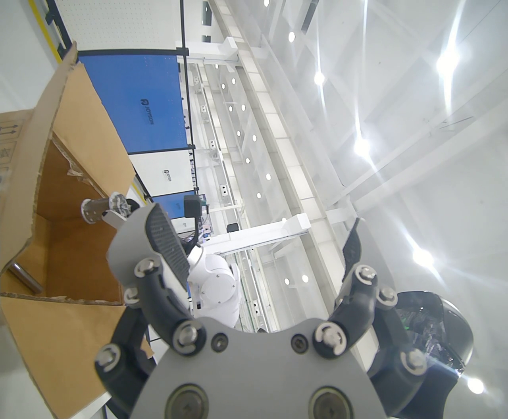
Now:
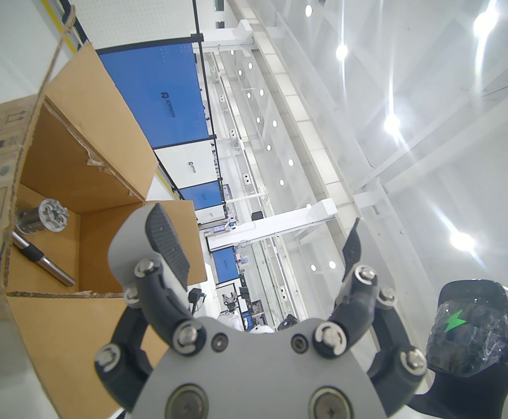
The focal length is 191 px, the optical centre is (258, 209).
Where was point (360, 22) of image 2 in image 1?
[337, 52]
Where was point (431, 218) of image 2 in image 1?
[394, 234]
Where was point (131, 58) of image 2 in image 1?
[113, 63]
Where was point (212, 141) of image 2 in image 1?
[191, 150]
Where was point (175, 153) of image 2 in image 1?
[151, 160]
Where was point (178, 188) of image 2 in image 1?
[151, 195]
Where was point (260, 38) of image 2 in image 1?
[245, 56]
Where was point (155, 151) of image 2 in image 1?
[130, 158]
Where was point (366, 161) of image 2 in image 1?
[337, 179]
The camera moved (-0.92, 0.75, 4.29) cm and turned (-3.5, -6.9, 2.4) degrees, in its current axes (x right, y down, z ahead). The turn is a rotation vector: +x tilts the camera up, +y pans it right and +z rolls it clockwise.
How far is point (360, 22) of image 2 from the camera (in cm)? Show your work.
In image 1: (337, 52)
Lens distortion: too large to triangulate
Depth ~ 350.6 cm
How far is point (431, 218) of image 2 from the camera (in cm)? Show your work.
In image 1: (394, 234)
Lens distortion: too large to triangulate
Depth ~ 335.8 cm
